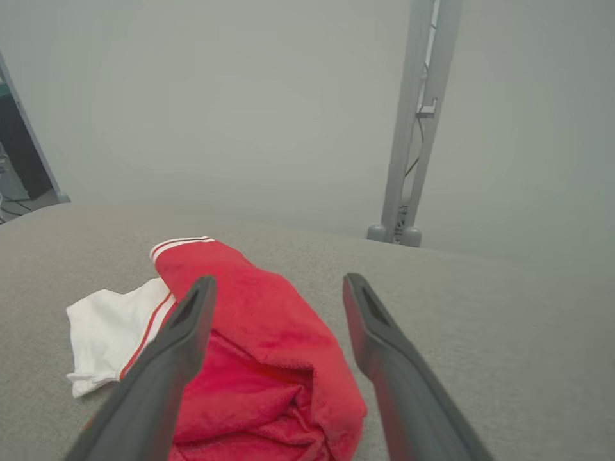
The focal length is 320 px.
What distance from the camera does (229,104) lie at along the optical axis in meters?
0.679

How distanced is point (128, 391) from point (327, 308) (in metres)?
0.262

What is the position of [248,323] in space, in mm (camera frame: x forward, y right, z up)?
(218, -42, -66)

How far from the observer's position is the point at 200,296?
90 mm

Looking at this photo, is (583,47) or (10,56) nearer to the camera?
(583,47)

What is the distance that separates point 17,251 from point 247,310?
405 mm

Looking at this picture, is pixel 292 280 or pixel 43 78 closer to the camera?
pixel 292 280

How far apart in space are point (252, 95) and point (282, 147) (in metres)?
0.119

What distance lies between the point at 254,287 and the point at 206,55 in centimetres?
58.3

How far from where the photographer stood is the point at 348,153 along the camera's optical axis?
67.3 cm

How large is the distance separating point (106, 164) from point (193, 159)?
0.282 meters

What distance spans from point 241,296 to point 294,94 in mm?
512

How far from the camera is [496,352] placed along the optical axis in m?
0.274

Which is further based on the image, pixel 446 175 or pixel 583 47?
pixel 446 175

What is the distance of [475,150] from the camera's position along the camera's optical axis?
0.615 metres

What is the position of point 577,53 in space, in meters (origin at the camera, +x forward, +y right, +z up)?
(0.511, 0.401, 0.263)

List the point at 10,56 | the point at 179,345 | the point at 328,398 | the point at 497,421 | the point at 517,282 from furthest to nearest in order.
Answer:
the point at 10,56 → the point at 517,282 → the point at 497,421 → the point at 328,398 → the point at 179,345

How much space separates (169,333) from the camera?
7.5 centimetres

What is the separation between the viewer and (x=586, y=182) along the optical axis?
0.590 metres

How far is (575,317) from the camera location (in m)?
0.320

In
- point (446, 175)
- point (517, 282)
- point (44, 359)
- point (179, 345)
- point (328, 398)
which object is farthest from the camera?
point (446, 175)

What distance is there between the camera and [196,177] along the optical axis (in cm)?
78.5

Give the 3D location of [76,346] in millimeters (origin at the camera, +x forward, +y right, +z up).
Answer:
(257, -208, -104)
